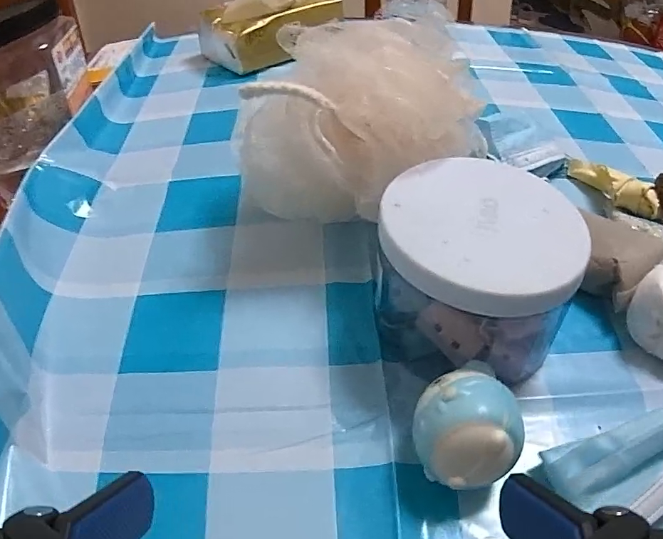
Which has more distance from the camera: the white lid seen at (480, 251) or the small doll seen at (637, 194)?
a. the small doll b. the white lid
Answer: a
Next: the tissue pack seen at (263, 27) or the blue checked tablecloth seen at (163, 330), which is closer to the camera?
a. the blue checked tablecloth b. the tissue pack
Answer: a
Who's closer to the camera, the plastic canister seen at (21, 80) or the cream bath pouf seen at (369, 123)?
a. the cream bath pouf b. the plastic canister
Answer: a
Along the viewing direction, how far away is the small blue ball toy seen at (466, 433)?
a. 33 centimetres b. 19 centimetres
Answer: b
